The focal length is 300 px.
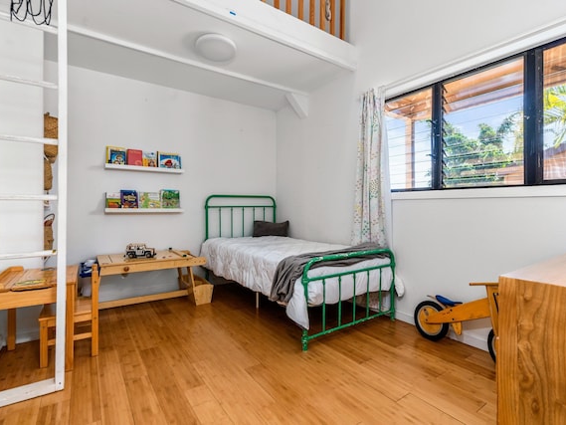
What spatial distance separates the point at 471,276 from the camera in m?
2.17

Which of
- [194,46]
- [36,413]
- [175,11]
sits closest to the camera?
[36,413]

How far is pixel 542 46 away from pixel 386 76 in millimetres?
1093

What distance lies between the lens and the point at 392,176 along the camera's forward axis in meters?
2.75

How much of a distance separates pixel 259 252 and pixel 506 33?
2372 mm

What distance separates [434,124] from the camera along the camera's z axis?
246 cm

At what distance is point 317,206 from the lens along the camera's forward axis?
138 inches

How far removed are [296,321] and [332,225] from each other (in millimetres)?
1513

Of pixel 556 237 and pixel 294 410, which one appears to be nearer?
pixel 294 410

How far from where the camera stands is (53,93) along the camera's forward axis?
2706mm

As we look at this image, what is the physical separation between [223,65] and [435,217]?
7.83 feet

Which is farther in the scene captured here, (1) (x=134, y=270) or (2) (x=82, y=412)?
(1) (x=134, y=270)

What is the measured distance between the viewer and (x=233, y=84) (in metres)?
3.36

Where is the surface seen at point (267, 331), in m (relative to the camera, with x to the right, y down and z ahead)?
(-0.13, 0.97, 2.41)

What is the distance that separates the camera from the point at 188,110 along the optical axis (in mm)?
3582

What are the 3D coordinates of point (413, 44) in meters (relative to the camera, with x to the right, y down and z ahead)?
(1.09, -1.41, 2.51)

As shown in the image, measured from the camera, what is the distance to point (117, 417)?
4.56ft

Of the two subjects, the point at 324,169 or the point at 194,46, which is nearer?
the point at 194,46

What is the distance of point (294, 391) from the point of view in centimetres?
162

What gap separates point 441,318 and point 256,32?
255 cm

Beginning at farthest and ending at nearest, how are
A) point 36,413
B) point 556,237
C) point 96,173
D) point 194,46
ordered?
point 96,173
point 194,46
point 556,237
point 36,413

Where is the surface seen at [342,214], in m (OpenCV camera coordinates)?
(0.63, 0.02, 3.18)

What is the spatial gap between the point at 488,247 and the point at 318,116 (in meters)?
2.20
